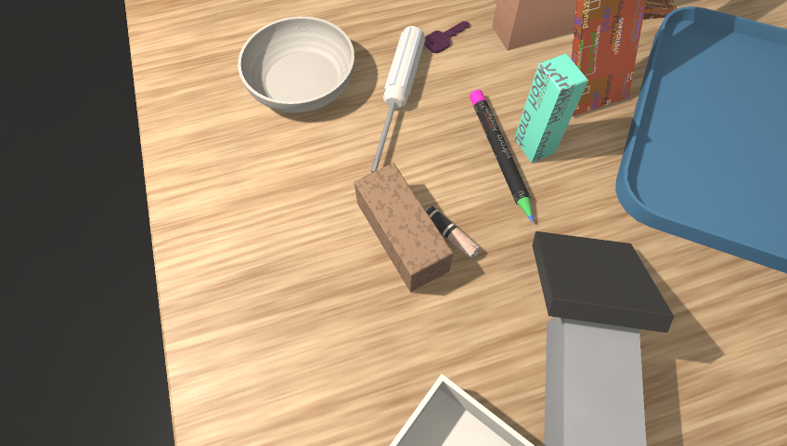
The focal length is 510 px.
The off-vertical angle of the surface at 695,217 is 90 deg.
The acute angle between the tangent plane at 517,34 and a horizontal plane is 90 deg.
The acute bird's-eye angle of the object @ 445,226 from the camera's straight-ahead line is 42 deg.
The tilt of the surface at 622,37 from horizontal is 68 deg.
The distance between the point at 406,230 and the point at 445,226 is 4 cm.
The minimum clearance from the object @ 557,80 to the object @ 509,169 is 1 cm.
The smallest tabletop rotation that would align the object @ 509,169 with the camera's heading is 14 deg.
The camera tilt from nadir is 27 deg.
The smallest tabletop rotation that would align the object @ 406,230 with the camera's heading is 27 deg.
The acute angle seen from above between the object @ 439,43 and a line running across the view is 37 deg.
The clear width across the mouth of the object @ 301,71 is 8 cm.
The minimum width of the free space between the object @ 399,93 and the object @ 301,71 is 3 cm.
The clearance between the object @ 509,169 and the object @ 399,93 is 5 cm.
